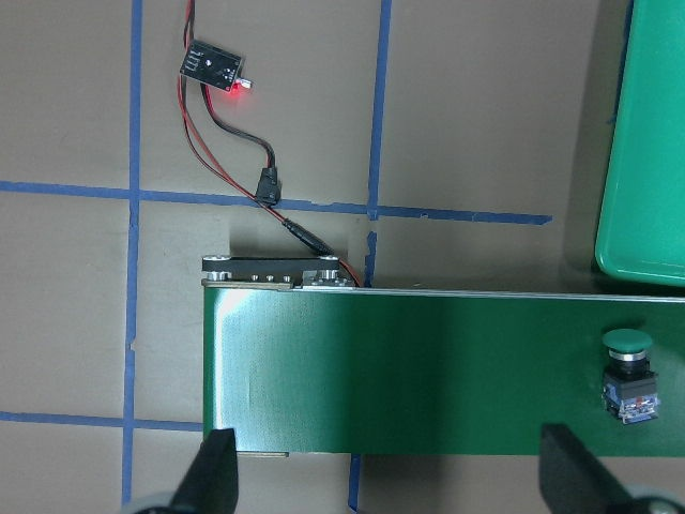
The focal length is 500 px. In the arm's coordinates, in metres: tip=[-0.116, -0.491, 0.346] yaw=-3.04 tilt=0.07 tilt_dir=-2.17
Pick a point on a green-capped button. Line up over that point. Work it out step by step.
Green-capped button: pixel (622, 339)
Going straight down, the gripper lands at: (349, 304)
Offset right in the image ≈ 0.241 m
Offset up in the image ≈ -0.038 m
Image right, in the arm's axes = (cos(yaw), sin(yaw)) = (cos(-3.04), sin(-3.04)) = (-0.995, -0.101)
Image up, in the arm's axes = (-sin(yaw), cos(yaw)) = (0.101, -0.995)
Move = offset right × image right + offset up × image up = 0.241 × (-0.995, -0.101) + (-0.038) × (0.101, -0.995) = (-0.244, 0.013) m
New position = tip + move = (-0.116, -0.491) + (-0.244, 0.013) = (-0.360, -0.478) m
Distance to move = √((-0.244)² + 0.013²) = 0.244 m
Already lined up (within 0.02 m)? 0.244 ≥ 0.02, so no
